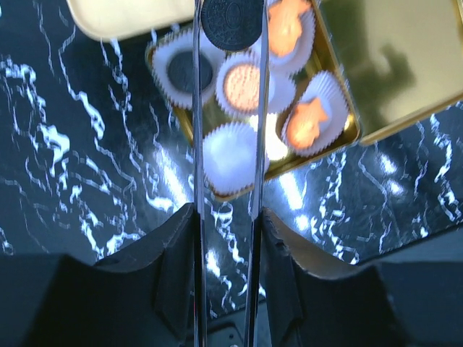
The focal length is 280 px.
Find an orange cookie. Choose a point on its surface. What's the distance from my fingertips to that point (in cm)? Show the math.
Where the fingertips would meet: at (228, 212), depth ≈ 14.9 cm
Orange cookie: at (302, 130), depth ≈ 30.5 cm
Forward = object depth − fingertip depth = 30.5 − 14.9 = 15.6 cm
Right of the fingertips ≈ 7.8 cm
Down from the fingertips ≈ -6.9 cm
Straight-line distance = √(forward² + right² + down²) = √(15.6² + 7.8² + (-6.9)²) = 18.8 cm
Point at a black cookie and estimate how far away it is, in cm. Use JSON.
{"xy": [232, 22], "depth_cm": 13.5}
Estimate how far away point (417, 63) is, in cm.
32.4
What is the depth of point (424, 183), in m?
0.358
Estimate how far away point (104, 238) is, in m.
0.352
